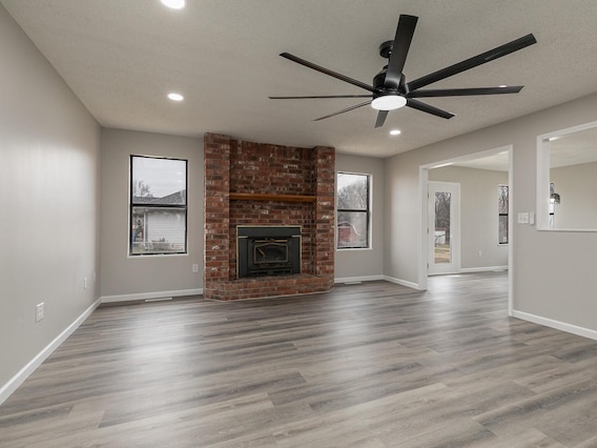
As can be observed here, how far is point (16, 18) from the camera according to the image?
217cm

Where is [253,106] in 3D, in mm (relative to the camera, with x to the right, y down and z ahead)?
(-492, -1311, 3674)

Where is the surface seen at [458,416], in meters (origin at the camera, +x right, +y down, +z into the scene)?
(0.93, 1.12, 1.85)

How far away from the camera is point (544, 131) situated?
3.52 meters

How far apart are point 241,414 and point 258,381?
1.31 ft

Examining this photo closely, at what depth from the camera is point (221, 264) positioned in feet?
16.4

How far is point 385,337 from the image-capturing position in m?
3.19

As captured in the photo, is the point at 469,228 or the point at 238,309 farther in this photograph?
the point at 469,228

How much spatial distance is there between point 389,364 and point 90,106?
161 inches

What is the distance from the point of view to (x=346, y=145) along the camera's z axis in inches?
213

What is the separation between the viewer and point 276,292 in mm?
5030

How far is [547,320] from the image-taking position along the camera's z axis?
349 centimetres

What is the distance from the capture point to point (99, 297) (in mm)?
4568

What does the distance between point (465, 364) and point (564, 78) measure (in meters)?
2.62

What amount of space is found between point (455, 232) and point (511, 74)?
5170 mm

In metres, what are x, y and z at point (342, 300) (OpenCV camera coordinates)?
(0.64, 1.11, 4.73)

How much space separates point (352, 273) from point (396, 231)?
1.15 metres

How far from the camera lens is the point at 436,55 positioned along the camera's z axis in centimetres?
246

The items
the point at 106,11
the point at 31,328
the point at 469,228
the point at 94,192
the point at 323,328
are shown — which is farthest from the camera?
the point at 469,228

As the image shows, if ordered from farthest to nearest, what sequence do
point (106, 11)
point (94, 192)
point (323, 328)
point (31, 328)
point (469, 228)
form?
point (469, 228), point (94, 192), point (323, 328), point (31, 328), point (106, 11)

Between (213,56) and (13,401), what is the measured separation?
8.86 ft

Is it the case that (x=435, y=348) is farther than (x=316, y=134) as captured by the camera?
No

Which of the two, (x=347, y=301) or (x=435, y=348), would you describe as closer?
(x=435, y=348)
